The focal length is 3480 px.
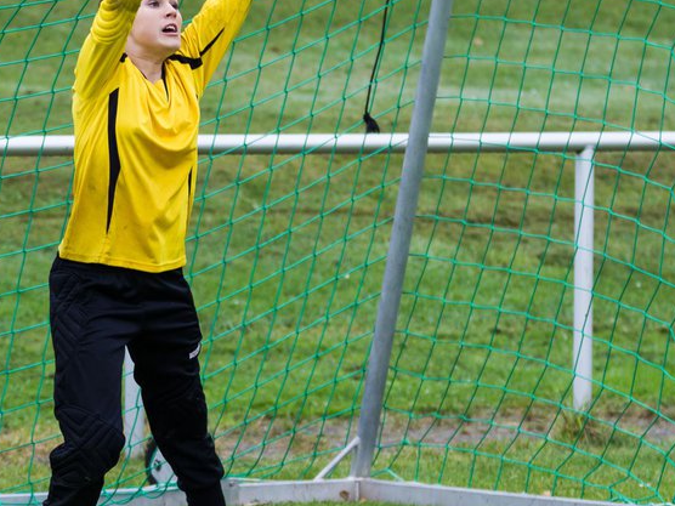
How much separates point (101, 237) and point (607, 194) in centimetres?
1313

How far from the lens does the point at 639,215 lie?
68.1ft

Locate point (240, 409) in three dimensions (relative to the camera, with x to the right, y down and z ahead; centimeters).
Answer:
(-47, 77, 1707)

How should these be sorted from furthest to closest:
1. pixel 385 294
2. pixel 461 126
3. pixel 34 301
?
pixel 461 126 → pixel 34 301 → pixel 385 294

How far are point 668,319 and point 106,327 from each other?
1071 centimetres

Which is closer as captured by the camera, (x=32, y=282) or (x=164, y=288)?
(x=164, y=288)

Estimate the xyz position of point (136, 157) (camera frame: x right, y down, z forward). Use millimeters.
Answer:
(-548, -262, 9487)

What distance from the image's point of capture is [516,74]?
28.8 meters

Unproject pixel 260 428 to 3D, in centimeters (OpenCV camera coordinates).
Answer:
(-36, 83, 1640)

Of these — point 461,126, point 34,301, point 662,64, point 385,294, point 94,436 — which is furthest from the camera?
point 662,64

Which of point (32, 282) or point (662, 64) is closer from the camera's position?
point (32, 282)

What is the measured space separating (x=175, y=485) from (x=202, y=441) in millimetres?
3236

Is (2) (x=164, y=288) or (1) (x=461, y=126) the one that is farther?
(1) (x=461, y=126)

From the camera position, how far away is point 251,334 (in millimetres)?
18731

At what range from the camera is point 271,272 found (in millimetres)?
20175

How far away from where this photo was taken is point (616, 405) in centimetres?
1678

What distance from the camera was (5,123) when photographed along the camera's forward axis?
25.3 m

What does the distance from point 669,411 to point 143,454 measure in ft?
11.1

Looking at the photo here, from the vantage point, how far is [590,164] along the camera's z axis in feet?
51.8

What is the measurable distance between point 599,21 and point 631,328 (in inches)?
643

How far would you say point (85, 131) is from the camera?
31.3 ft

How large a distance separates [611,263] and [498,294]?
136 cm

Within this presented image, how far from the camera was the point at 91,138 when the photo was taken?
31.2 feet
